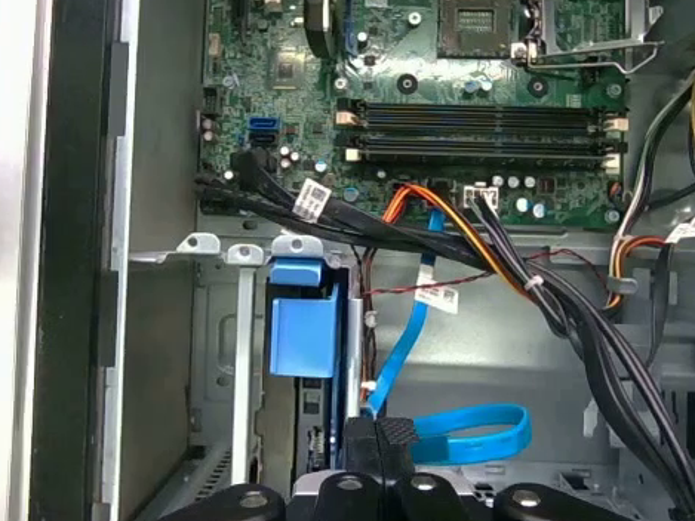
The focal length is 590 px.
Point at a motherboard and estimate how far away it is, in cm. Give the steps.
Location: (383, 33)
Endpoints: (208, 29), (596, 43)
Size in pixels = sqrt((596 - 208)^2 + (43 - 29)^2) = 388 px
Actual size ≈ 22.1 cm
Depth = focal length * actual size / size in pixels = 590 * 22.1 / 388 = 33.6 cm
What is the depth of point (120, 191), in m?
0.194
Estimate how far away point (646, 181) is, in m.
0.328
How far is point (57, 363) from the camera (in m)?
0.187
